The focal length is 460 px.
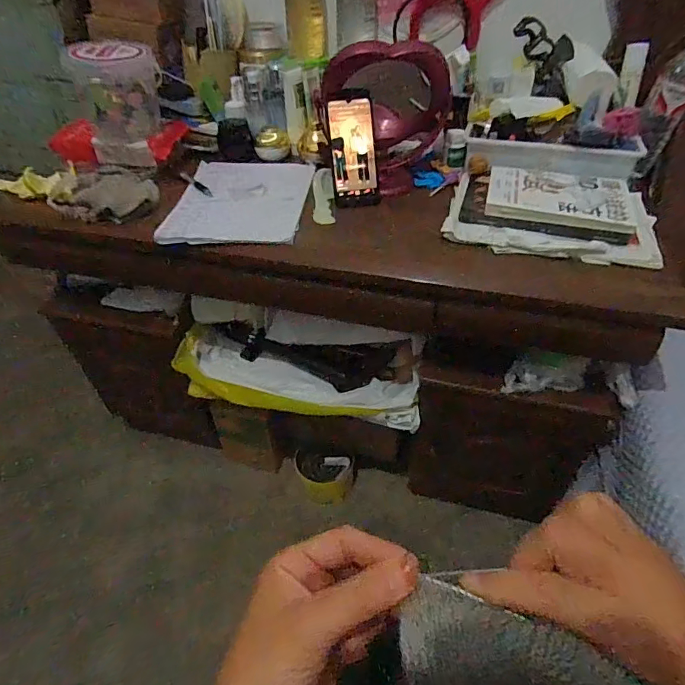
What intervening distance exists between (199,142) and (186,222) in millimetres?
280

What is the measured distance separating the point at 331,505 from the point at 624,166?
891 mm

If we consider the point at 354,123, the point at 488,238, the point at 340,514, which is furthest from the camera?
the point at 340,514

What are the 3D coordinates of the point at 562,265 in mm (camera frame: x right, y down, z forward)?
(309, -108, 641)

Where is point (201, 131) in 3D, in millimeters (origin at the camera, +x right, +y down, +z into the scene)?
(-282, -421, 919)

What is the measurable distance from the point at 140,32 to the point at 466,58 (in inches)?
24.89

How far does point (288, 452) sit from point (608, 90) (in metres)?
0.957

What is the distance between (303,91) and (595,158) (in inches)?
21.10

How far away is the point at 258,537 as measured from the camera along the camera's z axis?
3.669ft

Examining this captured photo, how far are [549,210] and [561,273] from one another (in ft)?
0.340

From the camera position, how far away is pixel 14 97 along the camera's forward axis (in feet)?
4.140

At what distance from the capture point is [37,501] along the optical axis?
0.999m

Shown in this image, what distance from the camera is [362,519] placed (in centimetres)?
106.4

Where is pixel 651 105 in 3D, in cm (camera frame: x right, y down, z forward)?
(53.5, -40.9, 78.7)

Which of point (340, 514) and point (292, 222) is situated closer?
point (292, 222)

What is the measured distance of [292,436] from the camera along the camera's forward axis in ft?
3.584

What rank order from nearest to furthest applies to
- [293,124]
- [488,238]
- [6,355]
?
1. [488,238]
2. [293,124]
3. [6,355]

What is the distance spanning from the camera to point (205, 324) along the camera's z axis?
3.056 ft

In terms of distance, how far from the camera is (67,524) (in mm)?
1022

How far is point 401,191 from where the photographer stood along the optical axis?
0.809 m

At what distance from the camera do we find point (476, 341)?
0.725 meters

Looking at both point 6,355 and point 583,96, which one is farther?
point 6,355

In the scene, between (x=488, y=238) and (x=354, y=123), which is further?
(x=354, y=123)
